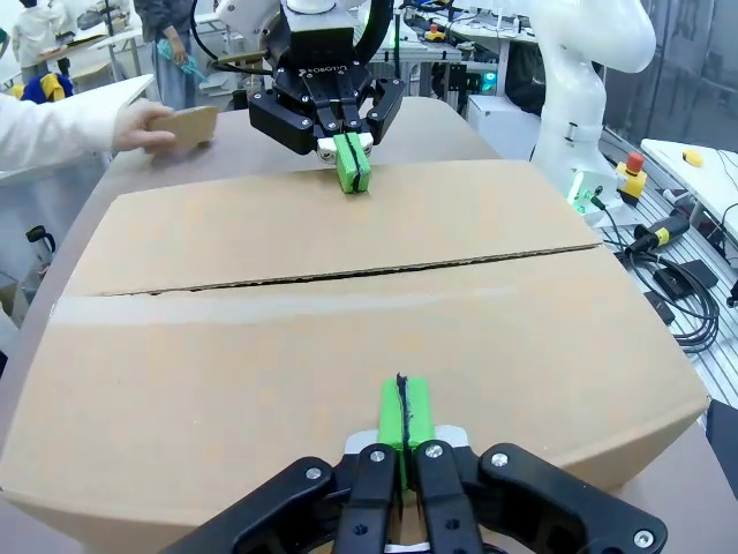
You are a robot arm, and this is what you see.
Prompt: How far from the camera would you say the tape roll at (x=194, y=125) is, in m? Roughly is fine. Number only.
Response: 0.56

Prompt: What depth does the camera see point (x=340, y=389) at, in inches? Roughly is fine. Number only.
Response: 6

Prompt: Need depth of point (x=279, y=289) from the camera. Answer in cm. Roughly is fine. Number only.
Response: 21

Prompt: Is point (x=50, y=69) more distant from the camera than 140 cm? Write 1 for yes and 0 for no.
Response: 1

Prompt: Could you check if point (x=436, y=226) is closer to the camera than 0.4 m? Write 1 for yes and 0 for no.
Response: 1

